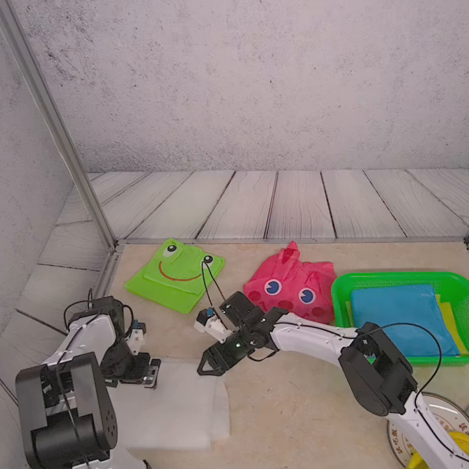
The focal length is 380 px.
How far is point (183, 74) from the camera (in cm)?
88.6
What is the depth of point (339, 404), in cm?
89.1
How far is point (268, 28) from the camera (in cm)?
81.5
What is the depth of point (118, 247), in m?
1.259
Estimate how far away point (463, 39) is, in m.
0.830
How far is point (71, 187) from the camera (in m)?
1.061
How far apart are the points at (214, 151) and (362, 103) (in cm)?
40.1
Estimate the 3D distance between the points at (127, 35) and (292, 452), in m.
0.968
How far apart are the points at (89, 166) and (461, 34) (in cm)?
97.0
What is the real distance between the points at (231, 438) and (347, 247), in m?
0.678
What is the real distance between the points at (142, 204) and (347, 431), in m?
0.855
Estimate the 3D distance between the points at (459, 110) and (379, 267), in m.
0.469
